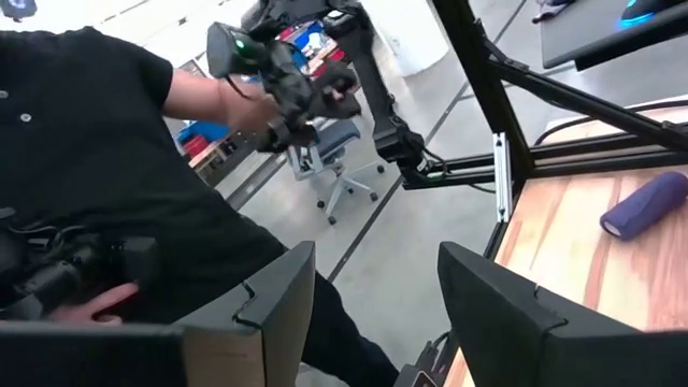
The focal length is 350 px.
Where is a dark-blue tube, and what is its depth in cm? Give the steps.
Position in the image: (645, 204)
Endpoints: (636, 191), (658, 222)
Span in the image = √((658 − 636)² + (222 − 191)²) = 38 px
Actual span ≈ 4.5 cm
Distance = focal length × actual span ÷ span in the image = 350 × 4.5 ÷ 38 = 41.4 cm
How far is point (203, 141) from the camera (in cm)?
303.8
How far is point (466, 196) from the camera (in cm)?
222.6
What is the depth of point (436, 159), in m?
0.83
